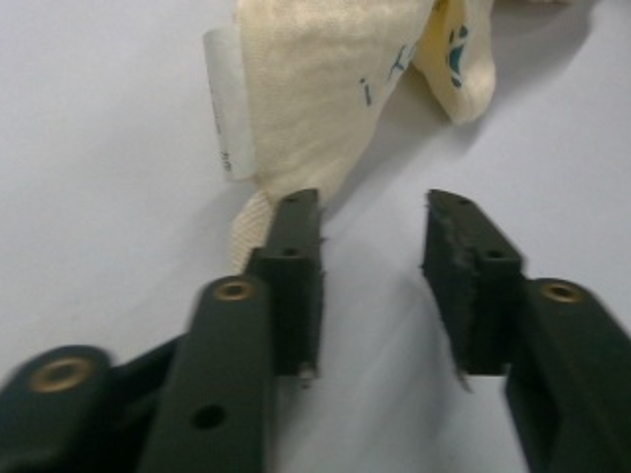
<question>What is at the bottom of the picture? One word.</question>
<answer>Gripper</answer>
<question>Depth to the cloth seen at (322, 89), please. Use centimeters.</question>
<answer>9.1 cm</answer>
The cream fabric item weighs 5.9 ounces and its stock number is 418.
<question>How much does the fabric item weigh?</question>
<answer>The fabric item weighs 5.9 ounces.</answer>
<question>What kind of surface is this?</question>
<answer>A plain white surface</answer>
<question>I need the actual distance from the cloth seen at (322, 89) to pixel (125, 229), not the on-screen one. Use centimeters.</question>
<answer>6.2 cm</answer>
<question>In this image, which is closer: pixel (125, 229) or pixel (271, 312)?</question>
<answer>Pixel (271, 312)</answer>
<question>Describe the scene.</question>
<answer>A dark two-fingered gripper reaches in from the bottom of the picture over a plain white surface. Beyond its fingers lies a crumpled cream fabric item with dark blue-green printing and a white tag. The image is slightly blurry.</answer>
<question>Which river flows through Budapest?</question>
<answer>The Danube</answer>
